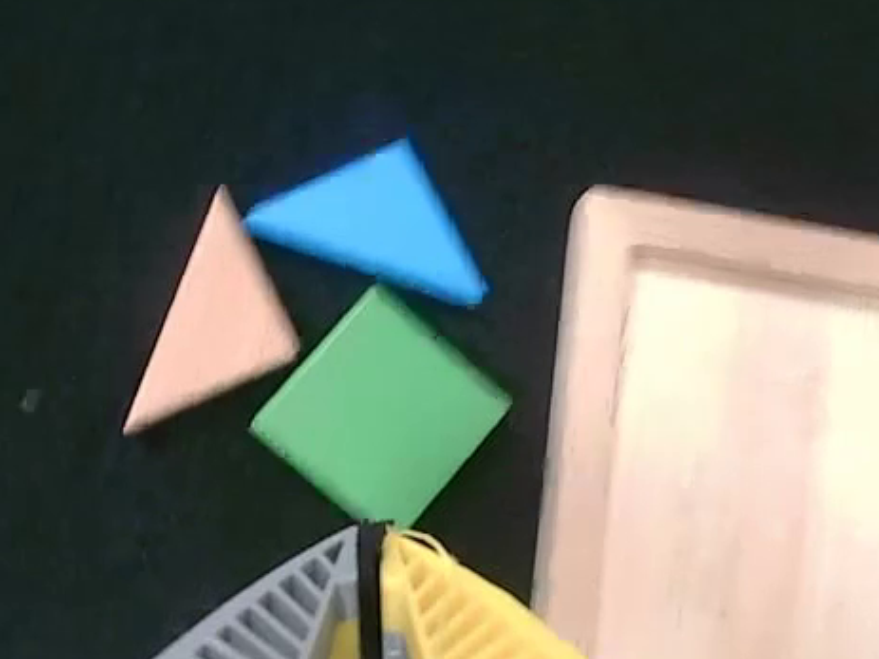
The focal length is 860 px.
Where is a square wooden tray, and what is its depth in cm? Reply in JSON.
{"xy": [788, 546], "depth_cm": 17.6}
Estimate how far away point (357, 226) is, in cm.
16.3
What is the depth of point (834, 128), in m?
0.183
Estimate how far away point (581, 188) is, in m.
0.176
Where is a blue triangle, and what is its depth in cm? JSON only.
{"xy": [371, 217], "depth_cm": 16.3}
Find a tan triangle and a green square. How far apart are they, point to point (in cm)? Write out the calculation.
Tan triangle: at (228, 331), depth ≈ 15.8 cm
Green square: at (384, 413), depth ≈ 16.0 cm
Difference across the image ≈ 3.2 cm
Depth difference = 16.0 − 15.8 = 0.2 cm
Distance = √(difference across the image² + depth difference²) = √(3.2² + 0.2²) = 3.2 cm
